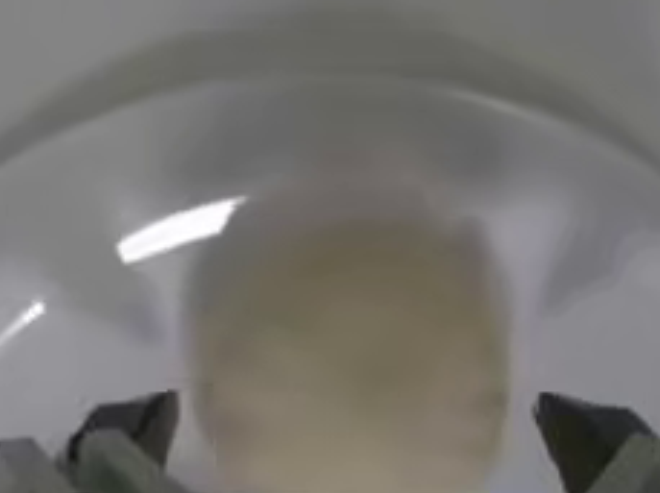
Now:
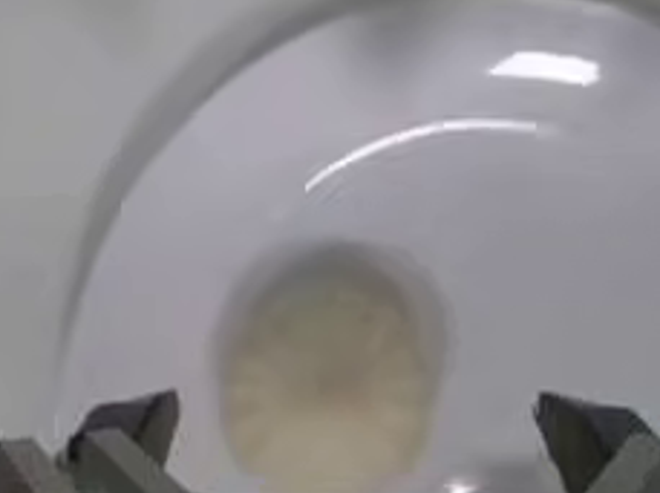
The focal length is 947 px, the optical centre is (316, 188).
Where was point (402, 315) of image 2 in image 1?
out of view
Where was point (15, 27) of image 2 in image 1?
out of view
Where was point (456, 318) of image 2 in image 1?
out of view
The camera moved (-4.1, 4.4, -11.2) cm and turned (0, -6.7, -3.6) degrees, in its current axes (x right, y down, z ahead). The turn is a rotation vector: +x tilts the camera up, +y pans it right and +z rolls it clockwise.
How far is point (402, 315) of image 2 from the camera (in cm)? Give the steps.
Match in image 1: out of view, so can't triangulate
Estimated depth ~ 36.1 cm
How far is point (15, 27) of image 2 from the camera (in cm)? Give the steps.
Match in image 1: out of view, so can't triangulate
Estimated depth ~ 37.0 cm
